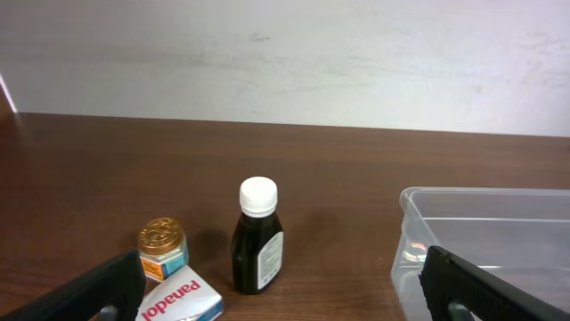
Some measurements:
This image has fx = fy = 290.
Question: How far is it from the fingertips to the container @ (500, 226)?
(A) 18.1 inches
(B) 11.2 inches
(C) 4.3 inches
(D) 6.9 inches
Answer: B

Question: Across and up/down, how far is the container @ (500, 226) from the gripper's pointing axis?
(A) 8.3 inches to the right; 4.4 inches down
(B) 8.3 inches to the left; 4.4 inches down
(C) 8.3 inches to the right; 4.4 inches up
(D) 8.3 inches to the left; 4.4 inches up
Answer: A

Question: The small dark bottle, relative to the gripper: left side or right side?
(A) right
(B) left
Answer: B

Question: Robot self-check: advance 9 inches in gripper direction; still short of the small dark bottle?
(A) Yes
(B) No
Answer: B

